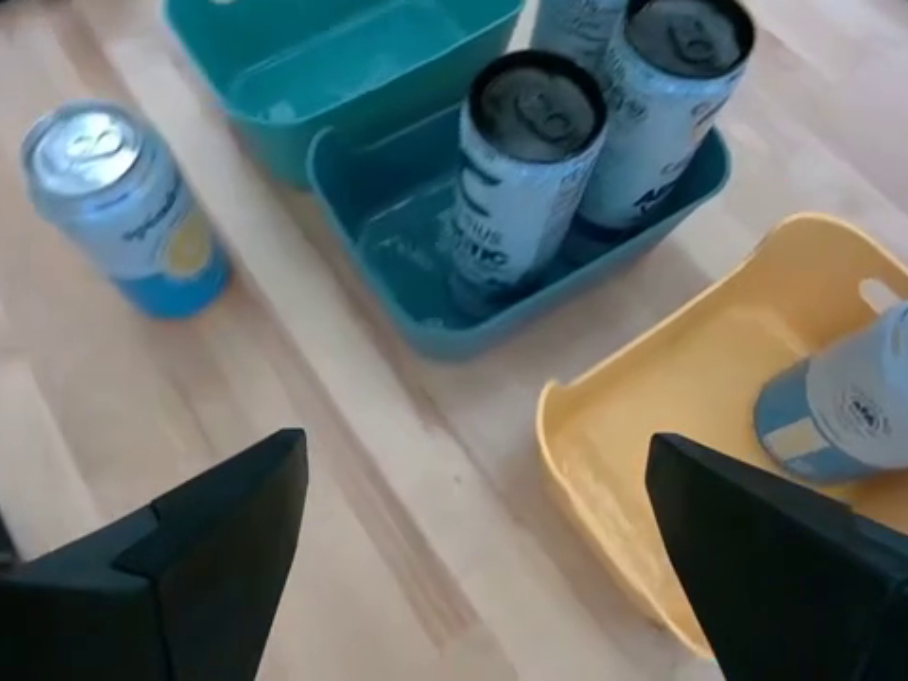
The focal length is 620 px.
Work out how far left or right the yellow tray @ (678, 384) is from the claw.

Close to 13.8 cm to the right.

The gripper tips — how far from the silver soda can @ (530, 125)?

Around 16.3 cm, I'd say.

Please find the distance between the silver-and-blue soda can @ (905, 400) and the gripper's fingertips.

Roughly 22.1 cm.

Quick check: fingertips to the silver-topped can @ (564, 36), along the approach axis, how far?

About 22.5 cm.

What is the remaining forward travel for the fingers to reach the yellow tray?

Around 22.9 cm forward.

Q: lateral offset of the silver-topped can @ (564, 36) from the end effector's fingertips.

Just about 5.7 cm to the right.

